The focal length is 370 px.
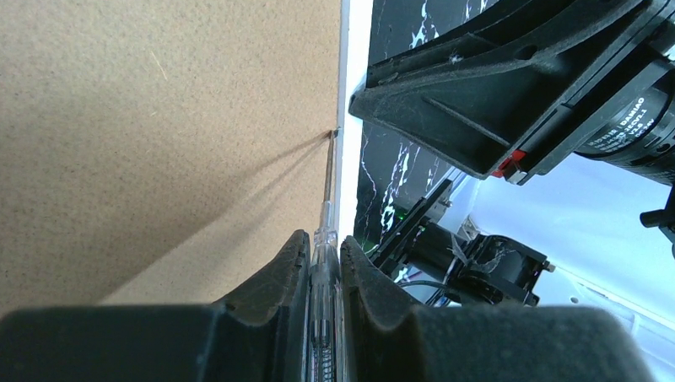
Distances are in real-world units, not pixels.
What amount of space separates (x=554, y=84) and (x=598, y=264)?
0.640 m

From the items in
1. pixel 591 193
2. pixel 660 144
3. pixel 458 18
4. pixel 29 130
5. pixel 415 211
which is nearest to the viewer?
pixel 29 130

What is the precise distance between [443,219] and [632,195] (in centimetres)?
29.4

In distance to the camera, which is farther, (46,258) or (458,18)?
(458,18)

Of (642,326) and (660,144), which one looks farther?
(642,326)

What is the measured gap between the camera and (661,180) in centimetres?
21.2

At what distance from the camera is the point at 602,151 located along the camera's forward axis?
7.52 inches

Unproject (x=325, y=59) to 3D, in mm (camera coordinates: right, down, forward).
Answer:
(-6, -59, 164)

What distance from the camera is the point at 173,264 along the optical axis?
0.143 metres

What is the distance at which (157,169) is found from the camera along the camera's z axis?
0.393ft

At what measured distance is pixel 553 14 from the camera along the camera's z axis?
0.547ft

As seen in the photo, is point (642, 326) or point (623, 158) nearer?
point (623, 158)

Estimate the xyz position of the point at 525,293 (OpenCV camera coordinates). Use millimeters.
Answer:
(194, 106, 378)

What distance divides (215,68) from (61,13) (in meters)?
0.045

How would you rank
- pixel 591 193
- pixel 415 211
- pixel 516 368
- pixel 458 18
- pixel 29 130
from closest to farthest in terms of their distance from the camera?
pixel 516 368 < pixel 29 130 < pixel 458 18 < pixel 415 211 < pixel 591 193

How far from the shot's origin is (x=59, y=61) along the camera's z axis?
0.086 m

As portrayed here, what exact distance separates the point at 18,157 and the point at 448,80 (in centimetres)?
15.4

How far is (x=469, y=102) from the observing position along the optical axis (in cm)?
17.3

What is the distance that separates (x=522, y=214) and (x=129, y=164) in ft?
2.361

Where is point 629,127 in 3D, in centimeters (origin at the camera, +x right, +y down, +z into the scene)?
(13.9, -3.0, 17.5)

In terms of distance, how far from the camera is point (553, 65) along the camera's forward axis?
0.154m

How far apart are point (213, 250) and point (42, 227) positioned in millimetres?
68

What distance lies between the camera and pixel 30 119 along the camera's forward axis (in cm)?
8.6
